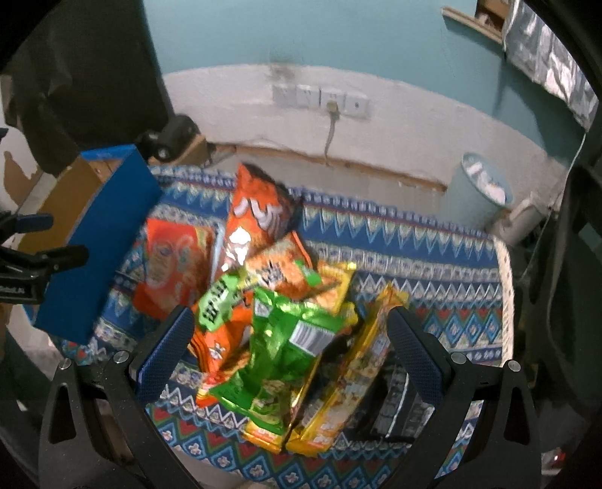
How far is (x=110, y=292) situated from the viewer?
0.265 m

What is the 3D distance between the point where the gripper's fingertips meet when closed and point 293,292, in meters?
0.080

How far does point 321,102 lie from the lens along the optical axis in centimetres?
70.1

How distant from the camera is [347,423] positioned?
0.200 m

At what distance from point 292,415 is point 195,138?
3.500ft

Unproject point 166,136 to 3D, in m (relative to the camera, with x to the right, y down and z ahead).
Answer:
(-0.507, -0.433, 0.770)

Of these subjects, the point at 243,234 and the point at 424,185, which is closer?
the point at 243,234

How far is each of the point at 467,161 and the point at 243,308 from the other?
77.1 centimetres

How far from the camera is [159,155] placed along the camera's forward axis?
784mm

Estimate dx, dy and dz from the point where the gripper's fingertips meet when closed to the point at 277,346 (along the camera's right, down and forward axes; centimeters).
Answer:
(-1.1, 4.0, 3.1)

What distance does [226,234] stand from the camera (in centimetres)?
24.9

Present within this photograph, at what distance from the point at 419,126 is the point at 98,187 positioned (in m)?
0.980

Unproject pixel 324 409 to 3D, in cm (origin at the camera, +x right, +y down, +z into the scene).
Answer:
(3.2, 16.3, 18.4)

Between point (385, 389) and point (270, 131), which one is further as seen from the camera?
point (270, 131)

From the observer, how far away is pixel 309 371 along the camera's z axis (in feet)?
0.639

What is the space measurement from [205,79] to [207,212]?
0.720 m

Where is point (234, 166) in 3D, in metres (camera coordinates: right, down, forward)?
(-0.244, -0.330, 0.942)

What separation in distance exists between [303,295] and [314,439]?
5.99 inches

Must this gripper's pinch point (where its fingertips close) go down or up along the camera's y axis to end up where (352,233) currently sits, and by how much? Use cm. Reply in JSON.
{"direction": "up", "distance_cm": 5.1}

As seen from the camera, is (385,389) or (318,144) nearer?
(385,389)

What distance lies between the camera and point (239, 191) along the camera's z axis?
268 millimetres

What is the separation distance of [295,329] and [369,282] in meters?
0.160

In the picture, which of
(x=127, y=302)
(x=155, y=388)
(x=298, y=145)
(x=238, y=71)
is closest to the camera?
(x=155, y=388)

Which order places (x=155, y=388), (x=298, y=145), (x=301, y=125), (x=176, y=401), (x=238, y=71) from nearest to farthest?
(x=155, y=388) → (x=176, y=401) → (x=238, y=71) → (x=301, y=125) → (x=298, y=145)

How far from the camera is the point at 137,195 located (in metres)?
0.313

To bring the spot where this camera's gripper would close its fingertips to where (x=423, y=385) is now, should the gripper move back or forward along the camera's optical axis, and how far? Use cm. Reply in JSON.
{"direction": "back", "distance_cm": 6.5}

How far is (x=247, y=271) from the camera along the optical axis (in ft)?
0.705
